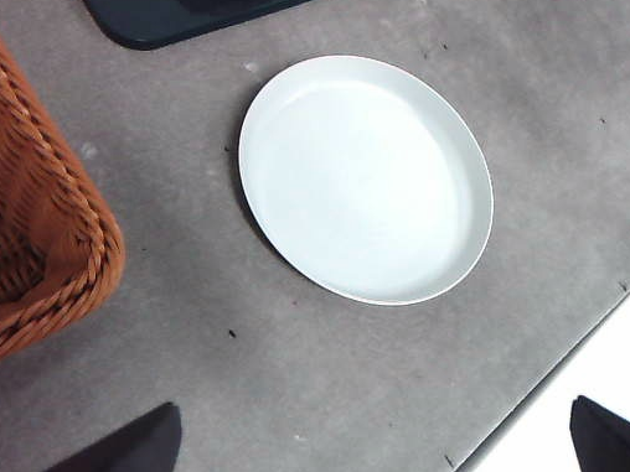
1. What's the approach-axis offset to the plate at pixel (365,177) from the fingertips? Report lengths in cm.
29.5
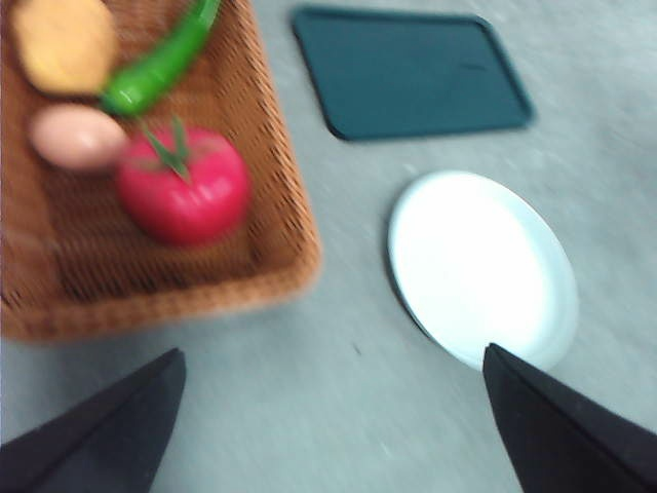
2. What's the approach-axis offset to the tomato at pixel (183,187) from the fingertips? Report lengths in cm.
17.4
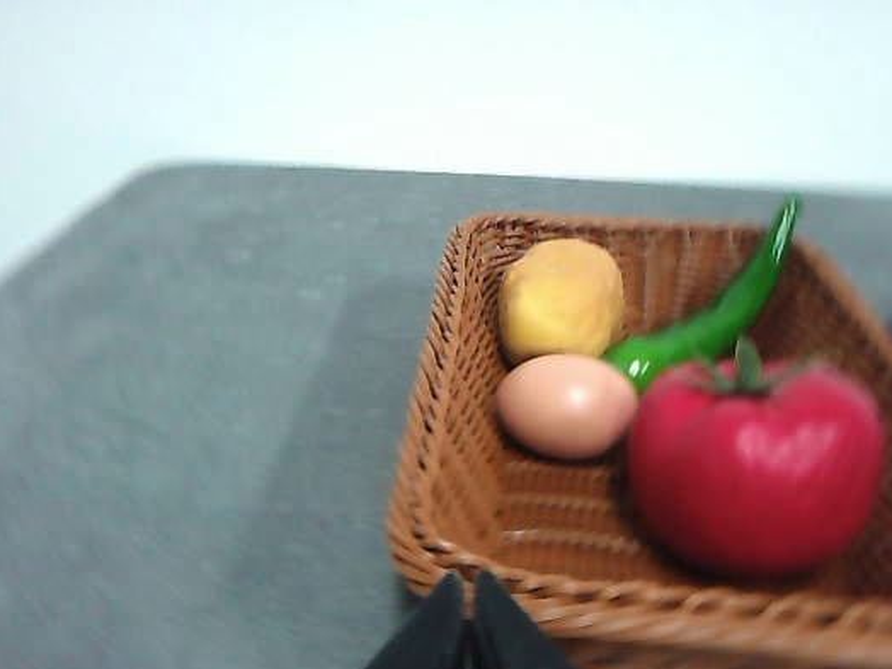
3. What's the approach-axis offset to the green chilli pepper at pixel (712,315) from the fingertips? Report lengths in cm.
27.1
